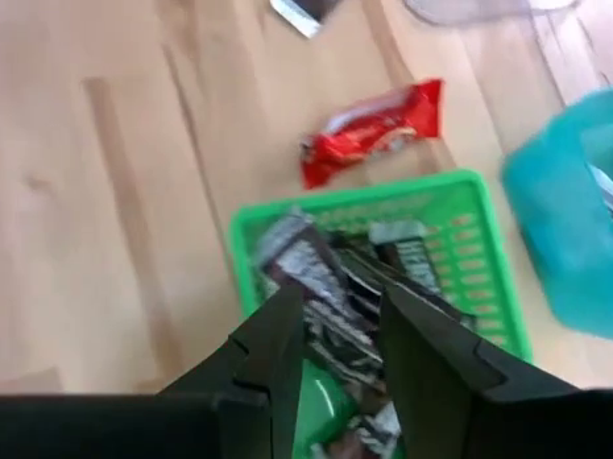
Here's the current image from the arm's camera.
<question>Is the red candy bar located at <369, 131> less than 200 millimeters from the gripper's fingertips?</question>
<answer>yep</answer>
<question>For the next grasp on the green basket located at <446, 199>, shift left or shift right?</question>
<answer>right</answer>
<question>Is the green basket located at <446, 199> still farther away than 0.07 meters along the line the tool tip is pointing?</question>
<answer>yep</answer>
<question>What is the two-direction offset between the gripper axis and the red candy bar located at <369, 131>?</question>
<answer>19 millimeters right, 27 millimeters up</answer>
